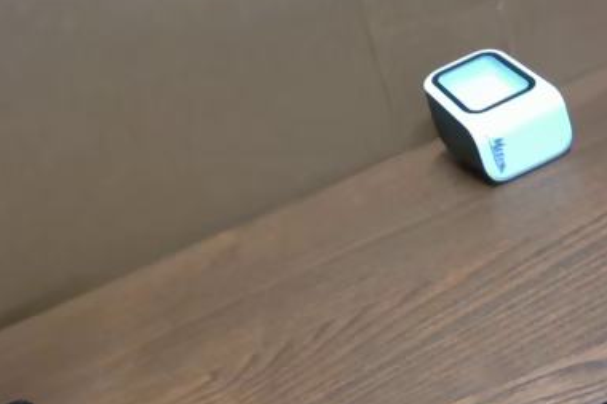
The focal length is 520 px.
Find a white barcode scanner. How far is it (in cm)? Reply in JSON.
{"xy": [500, 117], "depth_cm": 45.9}
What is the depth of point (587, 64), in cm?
60.9
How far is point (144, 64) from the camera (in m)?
0.562
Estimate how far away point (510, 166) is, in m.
0.471
